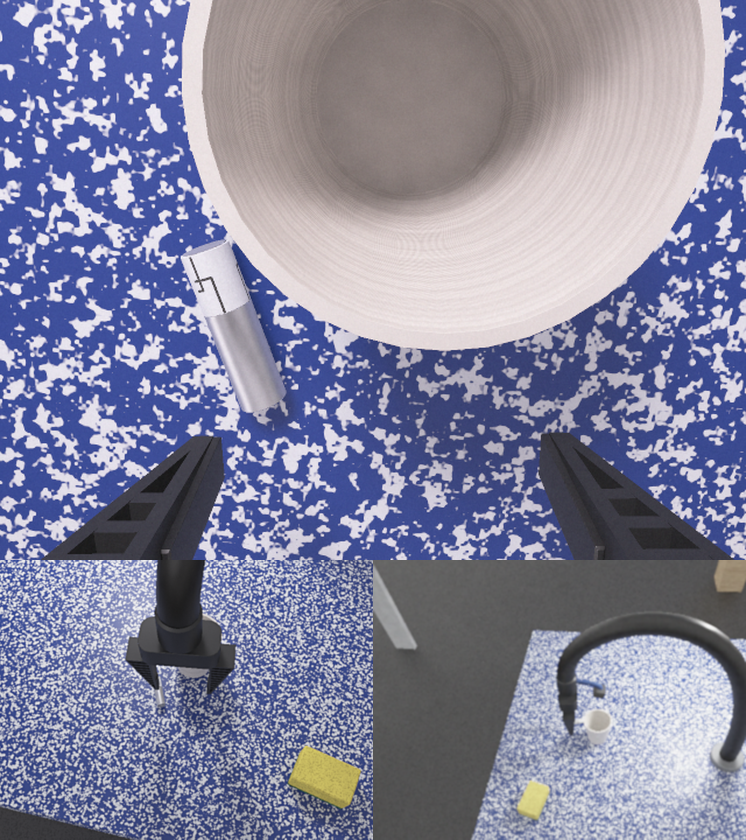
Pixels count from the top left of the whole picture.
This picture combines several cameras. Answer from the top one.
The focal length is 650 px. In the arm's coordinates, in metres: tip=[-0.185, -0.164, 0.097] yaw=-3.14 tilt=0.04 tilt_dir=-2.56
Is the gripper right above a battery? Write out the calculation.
Battery: pixel (234, 325)
Spot straight below the gripper: (374, 361)
Offset right in the picture ~ -0.039 m
Offset up in the picture ~ 0.017 m
Picture right, in the arm's axes = (cos(yaw), sin(yaw)) = (cos(-3.14), sin(-3.14)) = (-1.000, -0.002)
Picture up, in the arm's axes = (-sin(yaw), cos(yaw)) = (0.002, -1.000)
Move = offset right * picture right + offset up * picture up = -0.039 * (-1.000, -0.002) + 0.017 * (0.002, -1.000) = (0.039, -0.017) m
Target = tip + move = (-0.185, -0.164) + (0.039, -0.017) = (-0.146, -0.181) m
Distance to move = sqrt(0.039**2 + (-0.017)**2) = 0.043 m
Lined up (within 0.02 m)? 0.043 >= 0.02, so no
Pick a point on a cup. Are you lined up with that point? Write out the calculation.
Cup: pixel (450, 151)
Spot straight below the gripper: (374, 361)
Offset right in the picture ~ 0.022 m
Offset up in the picture ~ 0.064 m
Picture right, in the arm's axes = (cos(yaw), sin(yaw)) = (cos(-3.14), sin(-3.14)) = (-1.000, -0.002)
Picture up, in the arm's axes = (-sin(yaw), cos(yaw)) = (0.002, -1.000)
Move = offset right * picture right + offset up * picture up = 0.022 * (-1.000, -0.002) + 0.064 * (0.002, -1.000) = (-0.022, -0.064) m
Target = tip + move = (-0.185, -0.164) + (-0.022, -0.064) = (-0.207, -0.228) m
Distance to move = sqrt((-0.022)**2 + (-0.064)**2) = 0.068 m
Lined up (within 0.02 m)? 0.068 >= 0.02, so no
